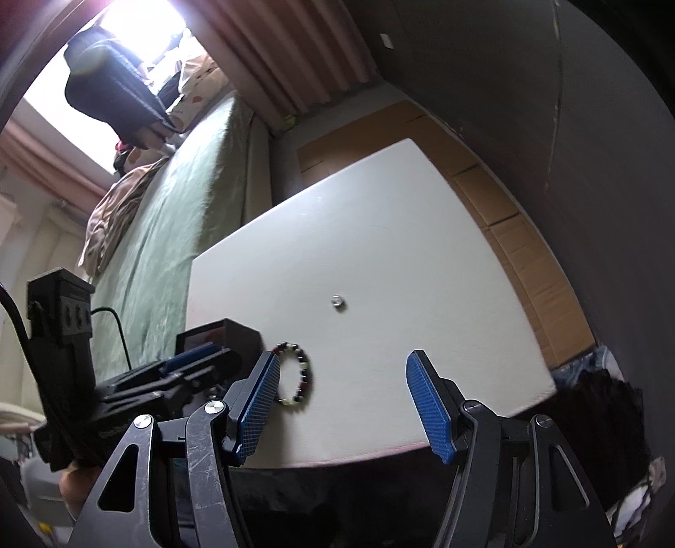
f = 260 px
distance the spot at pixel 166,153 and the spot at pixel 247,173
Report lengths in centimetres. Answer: 91.0
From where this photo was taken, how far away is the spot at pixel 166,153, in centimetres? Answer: 118.8
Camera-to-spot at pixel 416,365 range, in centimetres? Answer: 10.5
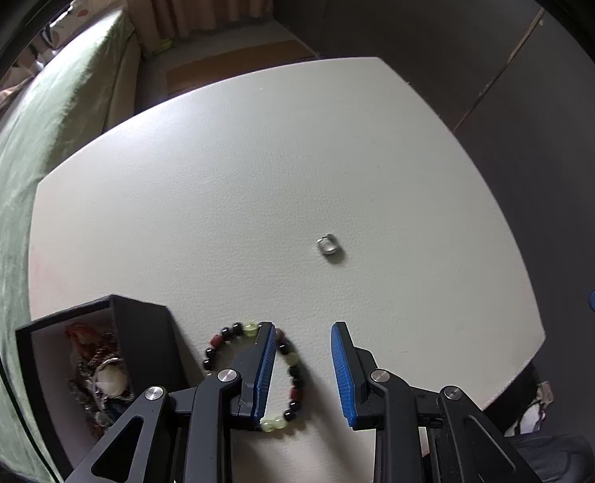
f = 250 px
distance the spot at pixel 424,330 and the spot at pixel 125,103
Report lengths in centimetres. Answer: 92.3
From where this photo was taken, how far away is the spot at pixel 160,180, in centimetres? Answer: 16.2
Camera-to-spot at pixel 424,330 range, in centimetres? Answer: 13.6
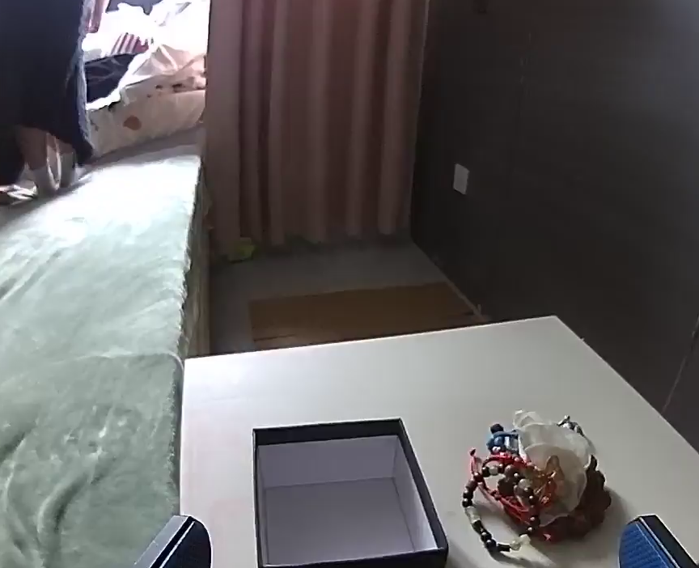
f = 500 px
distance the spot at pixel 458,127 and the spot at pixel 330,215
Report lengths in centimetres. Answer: 59.6
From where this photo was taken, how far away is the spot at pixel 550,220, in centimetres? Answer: 113.5
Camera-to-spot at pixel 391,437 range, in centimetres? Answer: 33.6
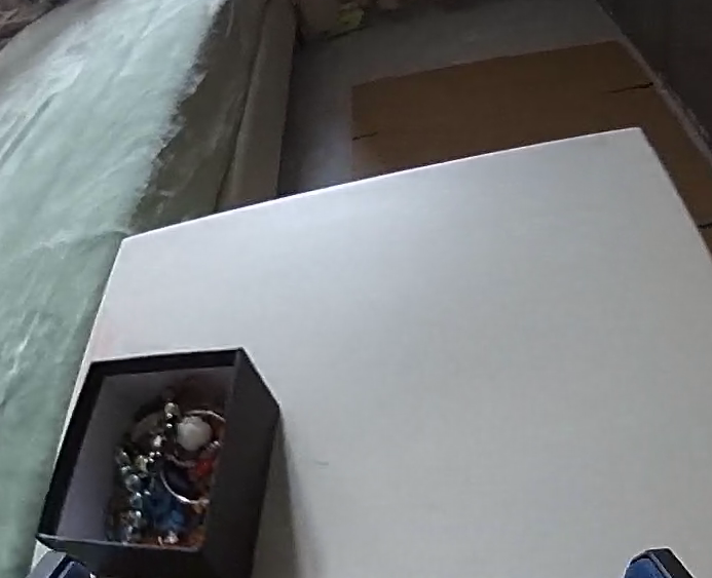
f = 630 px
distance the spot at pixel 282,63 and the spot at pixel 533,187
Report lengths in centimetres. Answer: 105.9
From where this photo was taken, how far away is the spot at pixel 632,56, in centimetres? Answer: 133.0
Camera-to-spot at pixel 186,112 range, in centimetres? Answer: 77.3
